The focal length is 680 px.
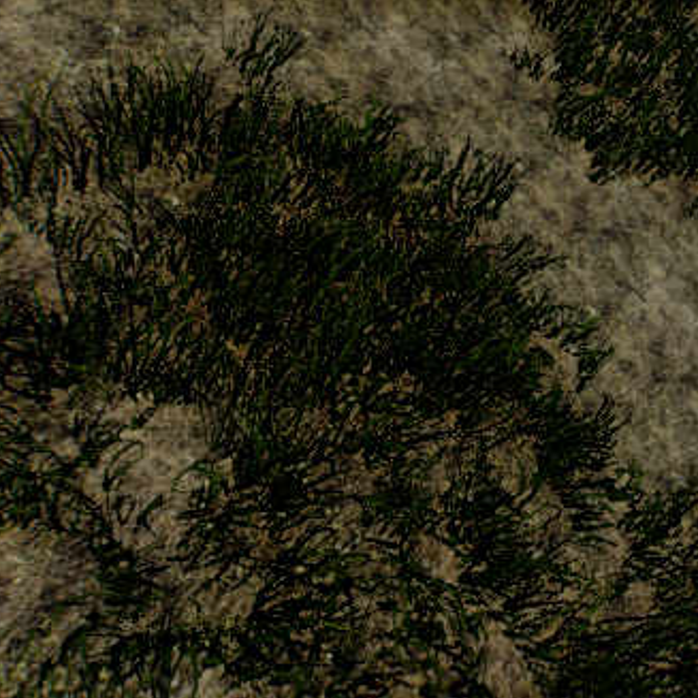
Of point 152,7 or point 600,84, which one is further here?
point 600,84

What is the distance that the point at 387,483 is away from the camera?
2.65 m

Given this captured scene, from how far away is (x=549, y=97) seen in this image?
4331 mm

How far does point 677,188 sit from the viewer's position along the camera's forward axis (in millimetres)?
4378

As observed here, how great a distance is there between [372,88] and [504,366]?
6.21ft

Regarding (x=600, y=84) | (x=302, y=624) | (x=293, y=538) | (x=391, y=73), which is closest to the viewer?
(x=302, y=624)

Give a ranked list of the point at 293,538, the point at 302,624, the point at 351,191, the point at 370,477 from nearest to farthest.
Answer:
the point at 302,624, the point at 293,538, the point at 370,477, the point at 351,191

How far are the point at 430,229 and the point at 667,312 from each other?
161cm

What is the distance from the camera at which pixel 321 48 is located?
3.84 meters

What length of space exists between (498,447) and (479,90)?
7.54ft

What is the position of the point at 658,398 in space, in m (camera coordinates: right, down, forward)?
(1.72, 0.27, 3.57)

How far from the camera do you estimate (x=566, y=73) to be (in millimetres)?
4316

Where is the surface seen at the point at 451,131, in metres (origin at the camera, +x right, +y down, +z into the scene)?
(0.62, -1.28, 3.90)

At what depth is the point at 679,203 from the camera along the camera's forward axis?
4.32 m

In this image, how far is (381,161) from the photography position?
3.23 metres

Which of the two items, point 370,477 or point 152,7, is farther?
point 152,7

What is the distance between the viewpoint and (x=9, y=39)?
3.25 metres

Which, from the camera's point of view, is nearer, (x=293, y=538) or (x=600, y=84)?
(x=293, y=538)

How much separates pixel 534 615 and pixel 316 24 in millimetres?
3318

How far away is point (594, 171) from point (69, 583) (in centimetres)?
358

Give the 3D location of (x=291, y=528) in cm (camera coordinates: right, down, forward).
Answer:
(-20, 69, 273)

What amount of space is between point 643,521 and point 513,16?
349cm

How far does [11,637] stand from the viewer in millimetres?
2360
